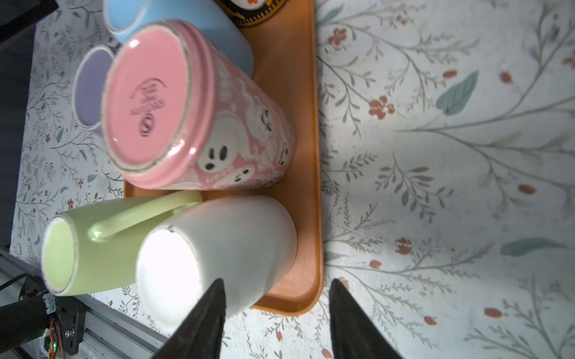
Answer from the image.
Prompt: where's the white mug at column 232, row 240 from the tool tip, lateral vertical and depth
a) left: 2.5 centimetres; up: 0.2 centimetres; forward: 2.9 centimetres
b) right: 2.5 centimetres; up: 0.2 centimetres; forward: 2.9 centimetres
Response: a

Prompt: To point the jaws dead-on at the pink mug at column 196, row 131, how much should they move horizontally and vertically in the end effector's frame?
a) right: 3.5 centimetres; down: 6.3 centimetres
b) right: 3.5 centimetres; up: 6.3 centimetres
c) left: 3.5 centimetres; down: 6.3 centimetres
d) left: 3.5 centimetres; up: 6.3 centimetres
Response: d

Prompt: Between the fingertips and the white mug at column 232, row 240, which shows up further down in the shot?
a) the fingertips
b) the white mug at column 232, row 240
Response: a

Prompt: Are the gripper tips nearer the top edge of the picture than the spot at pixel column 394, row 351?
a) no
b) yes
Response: b

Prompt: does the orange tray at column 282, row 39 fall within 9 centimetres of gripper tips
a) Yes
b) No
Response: b

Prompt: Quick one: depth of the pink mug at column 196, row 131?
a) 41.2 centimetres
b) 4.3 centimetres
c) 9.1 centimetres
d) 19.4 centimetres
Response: c

